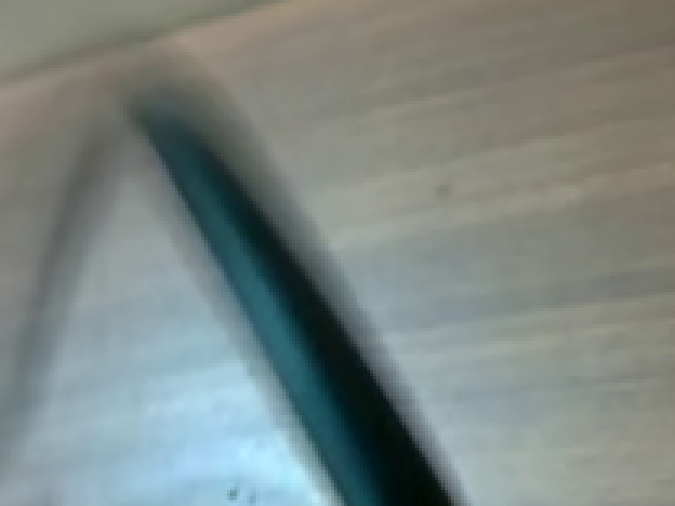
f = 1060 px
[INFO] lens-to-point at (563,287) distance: 501 mm.
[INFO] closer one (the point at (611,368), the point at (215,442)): The point at (611,368).
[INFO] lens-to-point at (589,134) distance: 520 mm.
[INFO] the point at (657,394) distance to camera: 458 mm.
